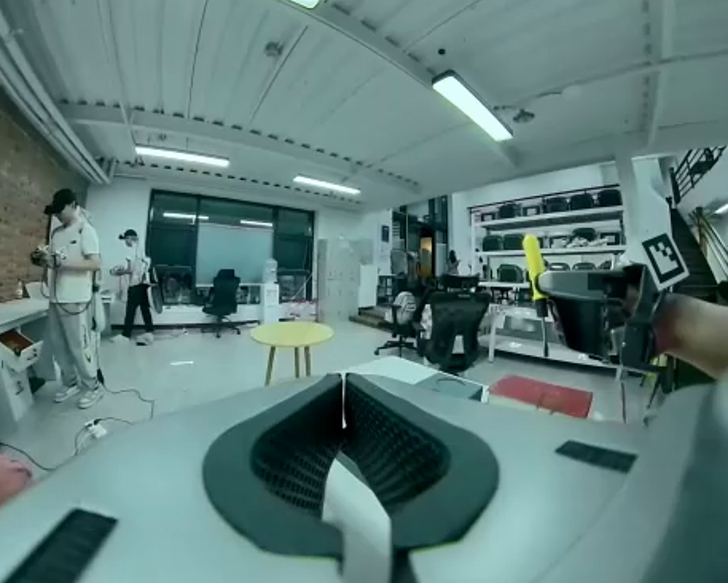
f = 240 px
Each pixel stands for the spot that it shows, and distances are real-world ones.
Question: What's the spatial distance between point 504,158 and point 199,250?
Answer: 17.7 ft

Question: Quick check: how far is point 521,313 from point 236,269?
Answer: 16.4 ft

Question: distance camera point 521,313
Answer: 10.2 ft

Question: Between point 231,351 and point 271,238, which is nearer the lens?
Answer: Point 231,351

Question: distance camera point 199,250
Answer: 13.0 ft

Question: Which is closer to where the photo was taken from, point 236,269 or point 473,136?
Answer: Point 473,136

